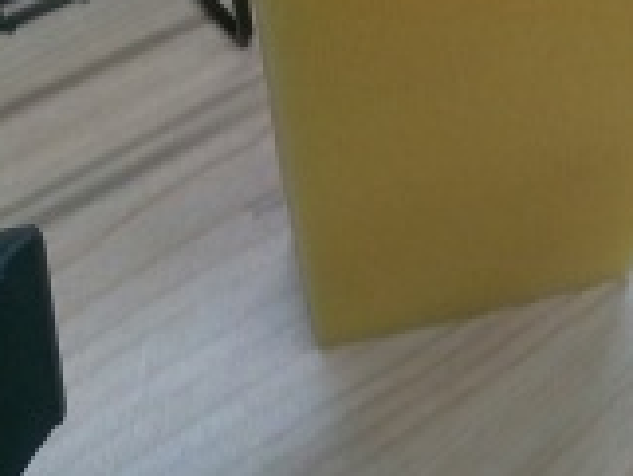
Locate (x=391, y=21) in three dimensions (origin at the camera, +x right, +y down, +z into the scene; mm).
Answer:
(10, -27, 107)

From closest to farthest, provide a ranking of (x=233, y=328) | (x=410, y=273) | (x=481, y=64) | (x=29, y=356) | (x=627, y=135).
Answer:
(x=29, y=356), (x=481, y=64), (x=627, y=135), (x=410, y=273), (x=233, y=328)

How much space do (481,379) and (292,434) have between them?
3.9 centimetres

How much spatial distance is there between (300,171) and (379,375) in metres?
0.060

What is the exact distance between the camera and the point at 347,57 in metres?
0.111

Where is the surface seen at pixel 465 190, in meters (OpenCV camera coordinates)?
(0.025, -0.008, 0.140)

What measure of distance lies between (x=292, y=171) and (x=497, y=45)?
36mm

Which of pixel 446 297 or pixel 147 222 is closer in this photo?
pixel 446 297

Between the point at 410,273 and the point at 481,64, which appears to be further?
the point at 410,273

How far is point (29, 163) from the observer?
20.9cm

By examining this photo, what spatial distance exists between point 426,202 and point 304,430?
0.055 meters

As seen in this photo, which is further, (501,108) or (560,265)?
(560,265)

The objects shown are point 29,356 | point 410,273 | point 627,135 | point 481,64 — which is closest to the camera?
point 29,356

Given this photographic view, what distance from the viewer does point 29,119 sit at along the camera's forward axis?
21.7 cm

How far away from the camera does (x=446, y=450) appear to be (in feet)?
0.540

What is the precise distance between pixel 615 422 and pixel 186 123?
0.121 meters

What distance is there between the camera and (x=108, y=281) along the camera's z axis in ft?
0.624

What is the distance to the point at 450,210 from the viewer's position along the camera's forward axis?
14.5 cm

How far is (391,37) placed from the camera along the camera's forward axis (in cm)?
10.9

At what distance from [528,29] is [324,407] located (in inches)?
3.53

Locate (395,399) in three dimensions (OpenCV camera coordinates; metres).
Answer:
(0.016, 0.032, 0.171)

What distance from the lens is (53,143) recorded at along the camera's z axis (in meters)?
0.212

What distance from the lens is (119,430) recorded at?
0.171 metres
